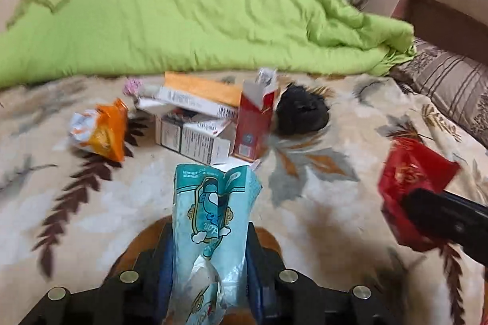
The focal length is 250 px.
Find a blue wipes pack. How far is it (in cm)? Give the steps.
Pixel: (211, 220)
Edges: (173, 251), (245, 256)
Apparent size = sqrt((245 - 173)^2 + (256 - 251)^2) = 72 px
Physical size: about 3.0 cm
Distance from the camera = focal length * physical size / apparent size = 250 * 3.0 / 72 = 10.4 cm
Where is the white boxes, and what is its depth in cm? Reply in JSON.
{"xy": [199, 136], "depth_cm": 24.3}
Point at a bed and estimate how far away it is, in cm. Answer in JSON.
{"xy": [11, 220], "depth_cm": 17.4}
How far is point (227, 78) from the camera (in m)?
0.431
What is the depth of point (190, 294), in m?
0.087
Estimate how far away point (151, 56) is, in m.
0.433
